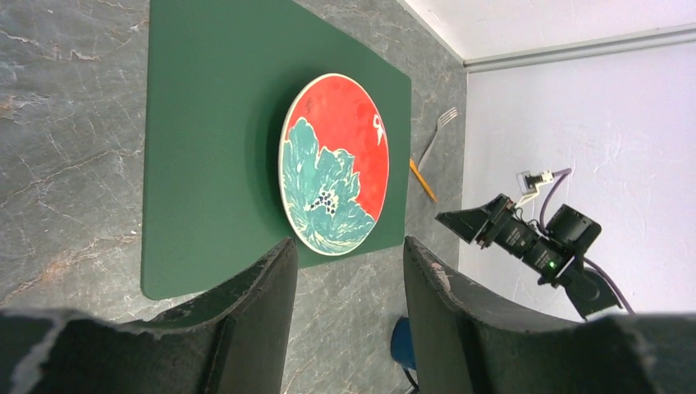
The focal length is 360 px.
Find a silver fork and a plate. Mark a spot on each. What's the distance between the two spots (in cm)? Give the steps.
Silver fork: pixel (446, 118), depth ≈ 78.0 cm
Plate: pixel (334, 148), depth ≈ 44.1 cm
Difference across the image ≈ 25.4 cm
Depth difference = 78.0 − 44.1 = 33.9 cm
Straight-line distance = √(difference across the image² + depth difference²) = √(25.4² + 33.9²) = 42.4 cm
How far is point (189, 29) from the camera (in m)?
0.29
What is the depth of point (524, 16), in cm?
68.2
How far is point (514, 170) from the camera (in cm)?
87.3
